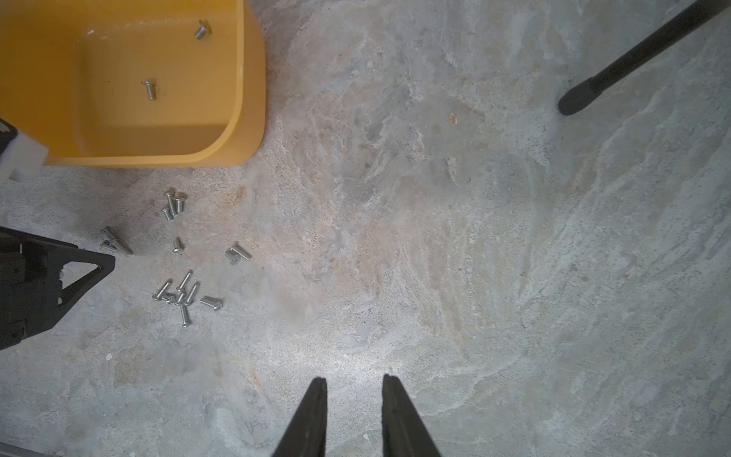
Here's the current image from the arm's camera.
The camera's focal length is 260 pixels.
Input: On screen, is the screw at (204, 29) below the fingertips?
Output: no
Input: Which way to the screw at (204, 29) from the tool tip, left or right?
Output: left
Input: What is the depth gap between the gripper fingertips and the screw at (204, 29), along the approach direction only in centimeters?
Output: about 25.4 cm
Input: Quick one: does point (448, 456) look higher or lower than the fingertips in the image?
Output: lower
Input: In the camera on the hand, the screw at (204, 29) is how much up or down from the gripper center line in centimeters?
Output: up: 15.1 cm
